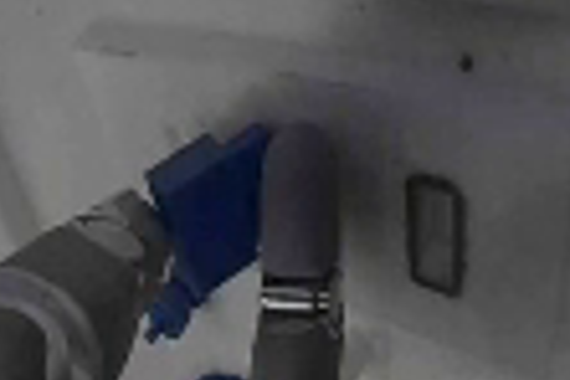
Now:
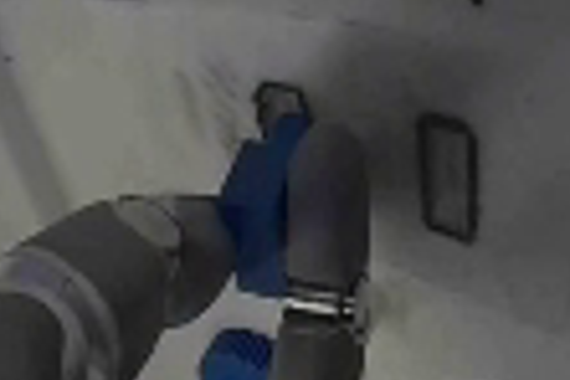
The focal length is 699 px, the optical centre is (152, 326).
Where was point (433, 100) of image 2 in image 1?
[423, 160]
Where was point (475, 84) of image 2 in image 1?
[463, 145]
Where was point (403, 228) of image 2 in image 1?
[387, 280]
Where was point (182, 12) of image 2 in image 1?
[173, 68]
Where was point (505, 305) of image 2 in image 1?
[489, 354]
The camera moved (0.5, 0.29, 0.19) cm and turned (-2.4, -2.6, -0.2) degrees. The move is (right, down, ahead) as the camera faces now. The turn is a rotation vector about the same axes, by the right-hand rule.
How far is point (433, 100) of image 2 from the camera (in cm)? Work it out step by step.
Match in image 1: (423, 160)
Lens distortion: too large to triangulate
Depth by eye ≈ 11.5 cm
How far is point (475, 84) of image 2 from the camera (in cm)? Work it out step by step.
Match in image 1: (463, 145)
Lens distortion: too large to triangulate
Depth by eye ≈ 10.7 cm
